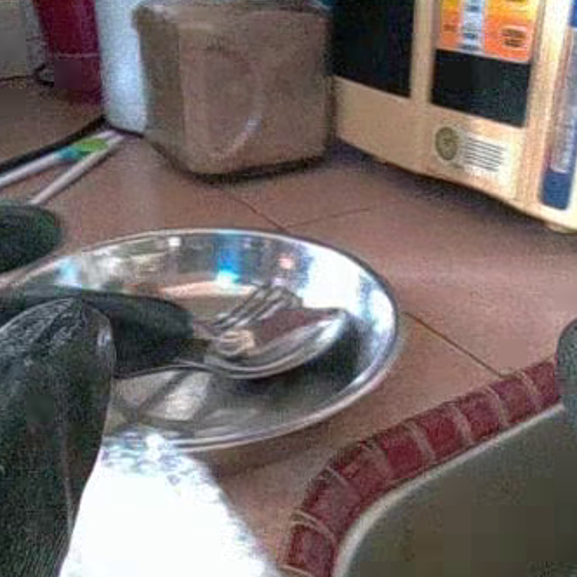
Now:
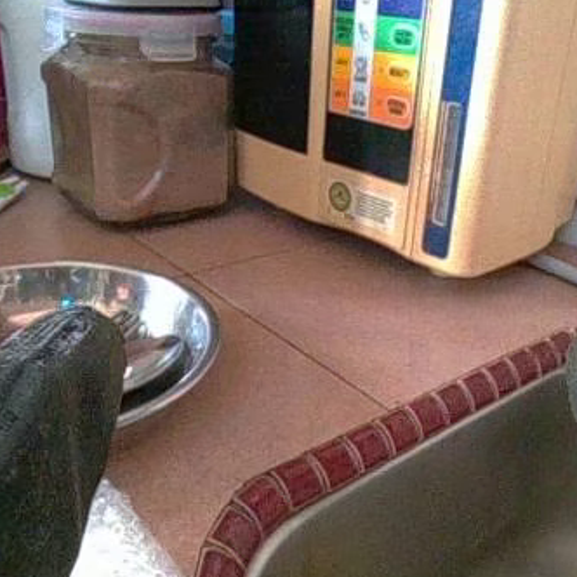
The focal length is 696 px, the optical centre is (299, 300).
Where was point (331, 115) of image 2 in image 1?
[438, 52]
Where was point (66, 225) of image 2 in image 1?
[160, 180]
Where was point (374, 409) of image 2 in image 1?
[485, 375]
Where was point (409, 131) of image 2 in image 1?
[527, 65]
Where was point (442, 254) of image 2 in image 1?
[562, 206]
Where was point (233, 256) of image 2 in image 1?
[329, 210]
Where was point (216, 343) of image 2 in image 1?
hidden
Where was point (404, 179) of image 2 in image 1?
[520, 121]
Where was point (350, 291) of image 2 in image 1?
[456, 246]
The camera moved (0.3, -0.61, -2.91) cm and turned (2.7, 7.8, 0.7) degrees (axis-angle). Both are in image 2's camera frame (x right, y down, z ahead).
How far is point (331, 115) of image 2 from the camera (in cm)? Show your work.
Match in image 1: (438, 52)
Lens distortion: small
Corrected for the turn = (438, 52) rotated by (-2.7, -7.8, -0.7) degrees = (337, 91)
Shift in y = 91 - 115 = -24 px
Pixels from centre = 91 - 300 = -209 px
Depth = (focal length * move down - pixels from centre * move ahead) / shift = (696 * (-0.61) - (-209) * (-2.91)) / (-24) = (-424.56 - 608.19) / (-24) = -1032.75 / (-24) = 43.0 cm
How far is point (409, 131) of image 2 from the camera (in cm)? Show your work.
Match in image 1: (527, 65)
Lens distortion: small
Corrected for the turn = (527, 65) rotated by (-2.7, -7.8, -0.7) degrees = (421, 106)
Shift in y = 106 - 131 = -25 px
Pixels from centre = 106 - 300 = -194 px
Depth = (focal length * move down - pixels from centre * move ahead) / shift = (696 * (-0.61) - (-194) * (-2.91)) / (-25) = (-424.56 - 564.54) / (-25) = -989.1 / (-25) = 39.6 cm
